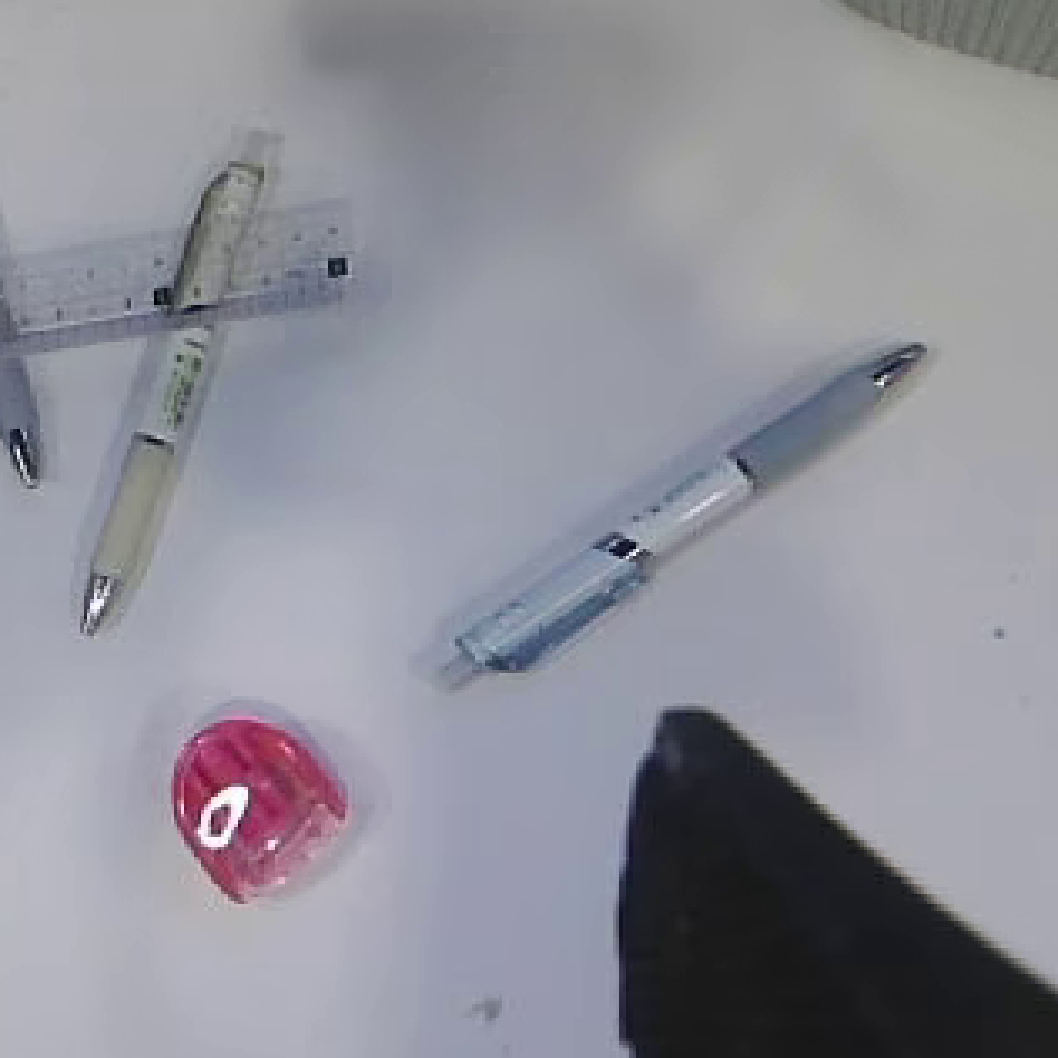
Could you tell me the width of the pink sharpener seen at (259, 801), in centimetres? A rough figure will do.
4cm
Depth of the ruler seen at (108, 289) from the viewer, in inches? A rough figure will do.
18in, roughly.
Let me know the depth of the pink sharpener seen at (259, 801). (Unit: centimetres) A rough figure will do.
Roughly 41cm.
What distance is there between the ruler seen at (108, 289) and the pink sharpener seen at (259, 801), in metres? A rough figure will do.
That's roughly 0.15m.
